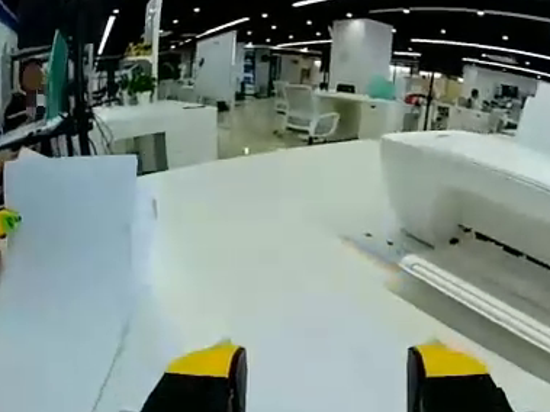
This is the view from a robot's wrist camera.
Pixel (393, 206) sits 0.394 meters from the camera.
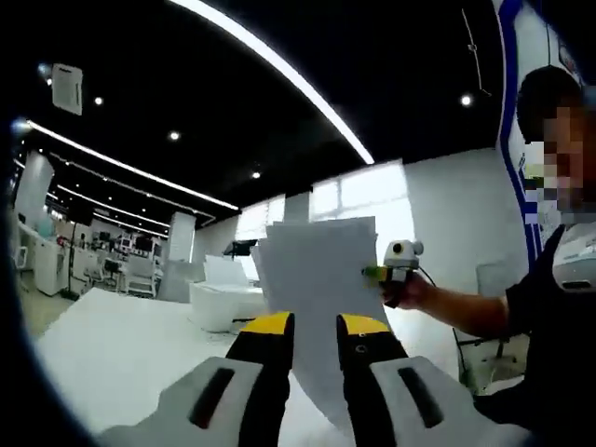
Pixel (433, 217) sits 2.226 meters from the camera.
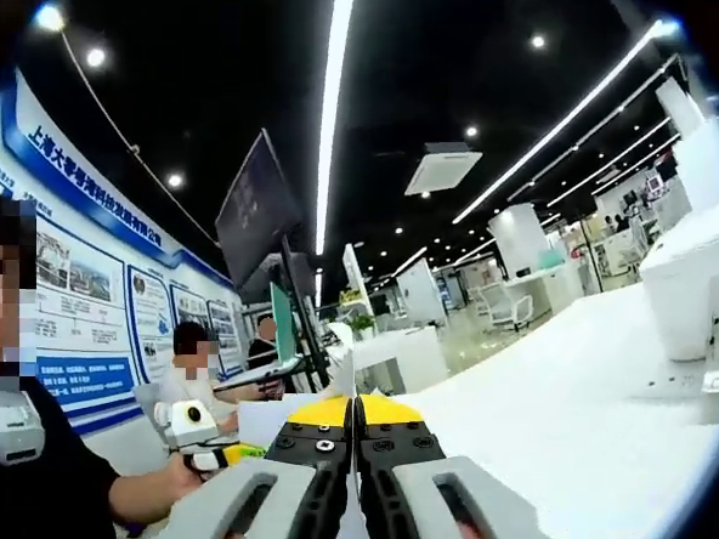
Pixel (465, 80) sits 2.048 meters from the camera.
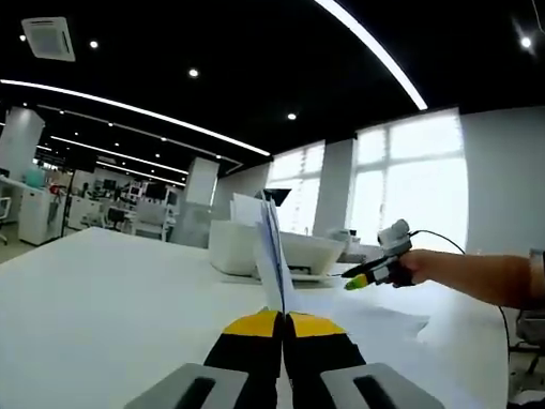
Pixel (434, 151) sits 2.189 meters from the camera.
